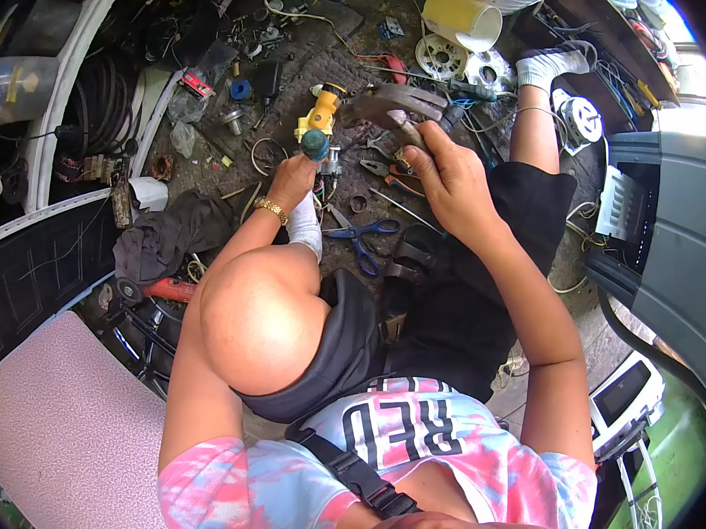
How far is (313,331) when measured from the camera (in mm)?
224

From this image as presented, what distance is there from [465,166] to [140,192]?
0.692m

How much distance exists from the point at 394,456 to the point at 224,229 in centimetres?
64.7

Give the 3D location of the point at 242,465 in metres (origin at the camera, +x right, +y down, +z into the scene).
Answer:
(-0.083, 0.156, 0.155)

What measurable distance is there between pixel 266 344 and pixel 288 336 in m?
0.018

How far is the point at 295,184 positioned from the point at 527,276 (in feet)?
1.197

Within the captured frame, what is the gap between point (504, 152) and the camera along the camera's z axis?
53.5 centimetres

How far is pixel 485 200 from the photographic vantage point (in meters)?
0.235

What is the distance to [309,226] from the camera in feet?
1.790

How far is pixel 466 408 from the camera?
236 mm

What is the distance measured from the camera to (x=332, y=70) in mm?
503

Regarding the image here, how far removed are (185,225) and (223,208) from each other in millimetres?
112

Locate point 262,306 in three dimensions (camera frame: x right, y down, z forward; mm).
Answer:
(-67, 32, 194)

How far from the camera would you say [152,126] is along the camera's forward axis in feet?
1.712

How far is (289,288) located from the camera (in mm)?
230

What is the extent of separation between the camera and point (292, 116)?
55.2 cm

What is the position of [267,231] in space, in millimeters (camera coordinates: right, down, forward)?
(-133, -52, 407)

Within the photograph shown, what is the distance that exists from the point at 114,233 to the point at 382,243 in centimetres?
82.0
